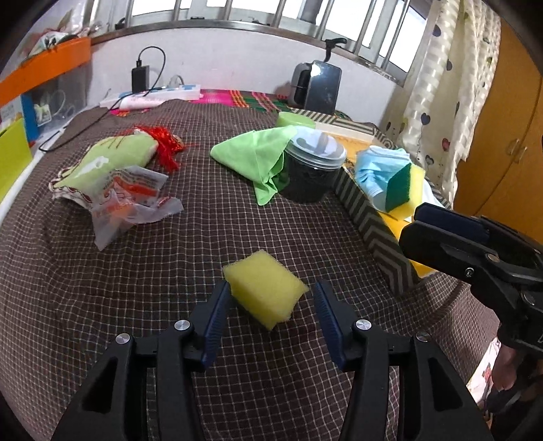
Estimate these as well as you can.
In the camera's image, would moving the blue mask straight to the left head it toward the yellow sponge @ (266, 292)? Return JSON. Answer: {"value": "yes"}
To move the blue mask away from the middle of the image, do I slide it left or right? Return JSON. Answer: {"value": "right"}
Which way does the green-backed sponge @ (404, 186) slide in the picture if it's pulled away from the yellow sponge @ (266, 292), right or left? Return JSON. Answer: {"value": "right"}
Suppose a fan blew on the patterned tray @ (379, 234) from the side that faces the centre of the picture. Which way would it get pushed, right or left? Return JSON. Answer: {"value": "right"}
